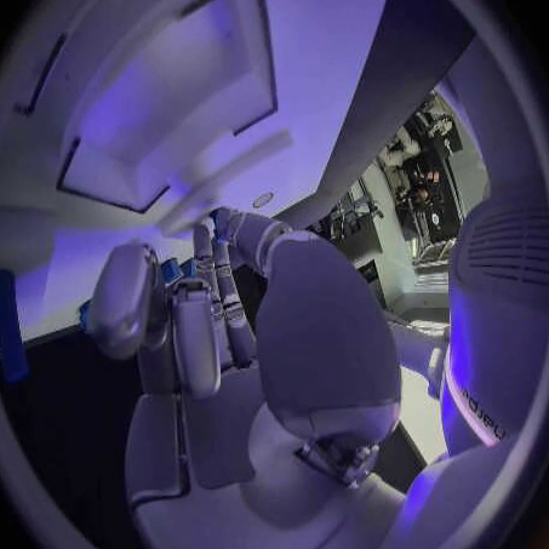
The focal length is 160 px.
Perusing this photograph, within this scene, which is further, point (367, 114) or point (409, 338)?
point (409, 338)

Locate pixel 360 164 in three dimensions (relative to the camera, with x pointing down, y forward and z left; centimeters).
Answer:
(-14.5, 22.7, -14.4)

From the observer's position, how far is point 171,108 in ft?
0.100

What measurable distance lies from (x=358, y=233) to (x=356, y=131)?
4.850 ft

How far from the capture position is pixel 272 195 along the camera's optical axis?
164mm

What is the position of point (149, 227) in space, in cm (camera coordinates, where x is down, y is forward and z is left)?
(-2.7, 9.3, 8.8)

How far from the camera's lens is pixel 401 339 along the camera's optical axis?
1.218ft

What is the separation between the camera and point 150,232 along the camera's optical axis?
0.099m

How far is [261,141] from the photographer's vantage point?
0.085 m

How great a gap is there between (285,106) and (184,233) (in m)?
0.113

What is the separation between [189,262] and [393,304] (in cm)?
371.1

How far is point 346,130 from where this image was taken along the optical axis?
11.6cm

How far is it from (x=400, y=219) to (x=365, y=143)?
3404 millimetres

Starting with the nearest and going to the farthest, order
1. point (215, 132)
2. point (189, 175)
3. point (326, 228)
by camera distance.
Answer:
point (215, 132)
point (189, 175)
point (326, 228)

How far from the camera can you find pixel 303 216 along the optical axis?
0.400m

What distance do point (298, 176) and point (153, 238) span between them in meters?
0.147

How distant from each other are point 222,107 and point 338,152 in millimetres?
157

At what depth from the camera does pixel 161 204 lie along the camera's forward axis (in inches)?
3.26

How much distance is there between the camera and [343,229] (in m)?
1.436

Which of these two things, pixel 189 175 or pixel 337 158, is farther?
pixel 337 158

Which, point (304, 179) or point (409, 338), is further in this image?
point (409, 338)

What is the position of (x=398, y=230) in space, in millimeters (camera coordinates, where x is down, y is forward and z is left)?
(-657, 2609, -2391)

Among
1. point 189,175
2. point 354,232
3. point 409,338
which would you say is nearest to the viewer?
point 189,175
